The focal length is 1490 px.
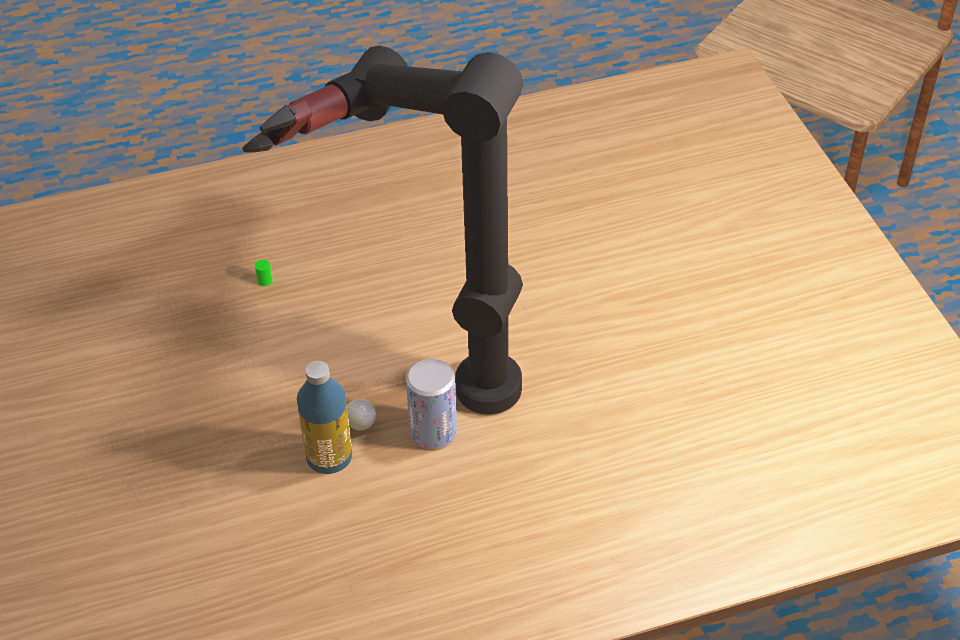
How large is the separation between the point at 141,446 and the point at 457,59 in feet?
6.950

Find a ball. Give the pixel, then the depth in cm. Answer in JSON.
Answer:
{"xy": [360, 414], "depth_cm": 206.1}

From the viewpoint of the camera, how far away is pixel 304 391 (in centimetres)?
194.9

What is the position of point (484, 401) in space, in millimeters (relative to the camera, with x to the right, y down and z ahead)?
(6, 114, 2084)

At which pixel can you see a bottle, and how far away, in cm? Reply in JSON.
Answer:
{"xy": [324, 420], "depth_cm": 195.7}

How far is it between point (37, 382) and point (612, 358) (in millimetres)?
833

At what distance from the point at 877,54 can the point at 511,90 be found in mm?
1720

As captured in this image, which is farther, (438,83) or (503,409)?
(503,409)

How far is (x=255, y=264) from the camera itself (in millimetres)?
2268

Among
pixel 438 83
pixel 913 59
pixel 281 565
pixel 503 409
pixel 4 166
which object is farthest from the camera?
pixel 4 166

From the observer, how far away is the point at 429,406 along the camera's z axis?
199.5 centimetres

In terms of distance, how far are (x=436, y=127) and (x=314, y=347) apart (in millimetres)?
525

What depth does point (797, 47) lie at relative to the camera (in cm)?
323.5

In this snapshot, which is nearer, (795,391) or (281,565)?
(281,565)

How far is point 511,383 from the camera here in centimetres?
210.1

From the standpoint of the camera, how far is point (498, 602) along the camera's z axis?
1.900 m

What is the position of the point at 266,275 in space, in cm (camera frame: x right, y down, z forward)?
(-32.4, -6.8, 227.0)

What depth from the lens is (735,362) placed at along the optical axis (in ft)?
7.117

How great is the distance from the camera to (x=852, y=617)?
280.2 centimetres
